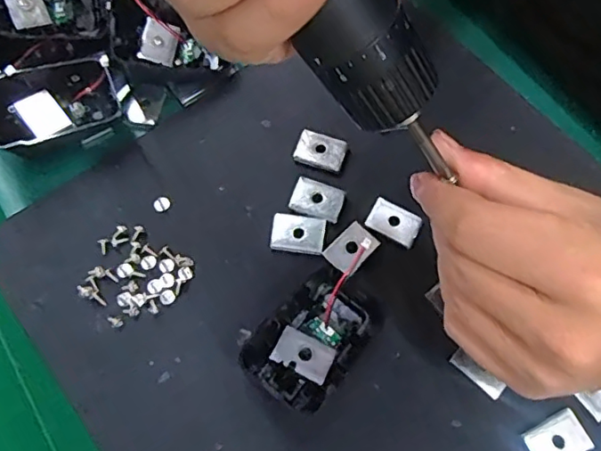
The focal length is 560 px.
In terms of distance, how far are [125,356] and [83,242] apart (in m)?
0.066

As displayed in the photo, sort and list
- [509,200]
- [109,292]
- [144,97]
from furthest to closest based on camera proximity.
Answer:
1. [144,97]
2. [109,292]
3. [509,200]

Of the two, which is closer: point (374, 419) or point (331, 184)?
point (374, 419)

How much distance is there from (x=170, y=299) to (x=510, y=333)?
17.3 cm

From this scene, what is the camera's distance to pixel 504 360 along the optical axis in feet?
0.679

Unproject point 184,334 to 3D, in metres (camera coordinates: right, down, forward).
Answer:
(-0.059, 0.055, 0.288)

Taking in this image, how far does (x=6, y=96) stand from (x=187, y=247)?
0.427ft

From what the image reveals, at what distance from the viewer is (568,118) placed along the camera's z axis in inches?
13.34

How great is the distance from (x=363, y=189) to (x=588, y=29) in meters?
0.154

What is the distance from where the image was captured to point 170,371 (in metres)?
0.282

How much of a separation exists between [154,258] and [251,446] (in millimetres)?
108

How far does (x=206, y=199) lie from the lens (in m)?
0.316

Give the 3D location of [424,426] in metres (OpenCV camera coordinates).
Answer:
(0.060, 0.097, 0.272)

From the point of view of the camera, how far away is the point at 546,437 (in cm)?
26.6

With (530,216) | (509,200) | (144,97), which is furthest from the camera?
(144,97)

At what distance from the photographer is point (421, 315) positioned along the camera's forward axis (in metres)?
0.285

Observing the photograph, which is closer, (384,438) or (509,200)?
(509,200)

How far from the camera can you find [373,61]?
16.4cm

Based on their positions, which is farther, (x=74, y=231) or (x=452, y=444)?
(x=74, y=231)

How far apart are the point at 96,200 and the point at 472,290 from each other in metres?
0.213

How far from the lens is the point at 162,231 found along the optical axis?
0.307m

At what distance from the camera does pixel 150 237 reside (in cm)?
30.6

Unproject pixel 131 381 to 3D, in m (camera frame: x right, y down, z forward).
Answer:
(-0.083, 0.076, 0.280)
